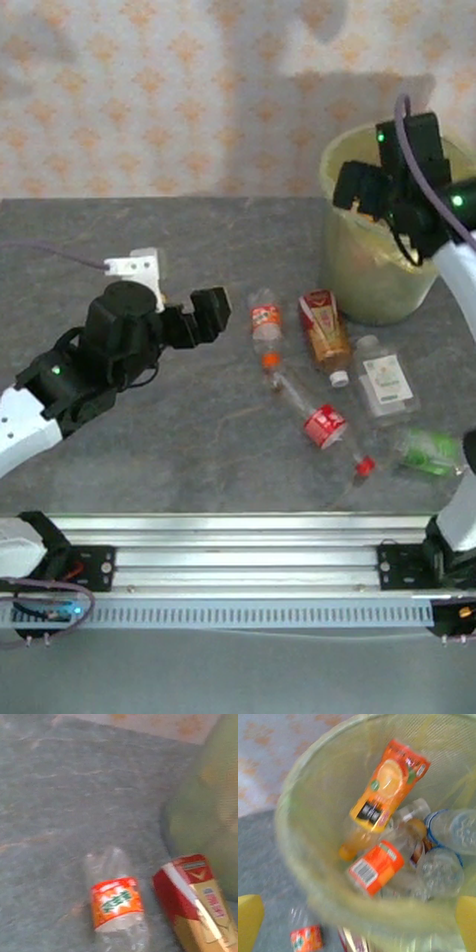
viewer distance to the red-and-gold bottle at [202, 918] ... 38.7 cm
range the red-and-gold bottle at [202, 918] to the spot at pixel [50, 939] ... 16.5 cm
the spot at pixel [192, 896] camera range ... 39.6 cm
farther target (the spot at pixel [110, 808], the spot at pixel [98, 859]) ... the spot at pixel [110, 808]
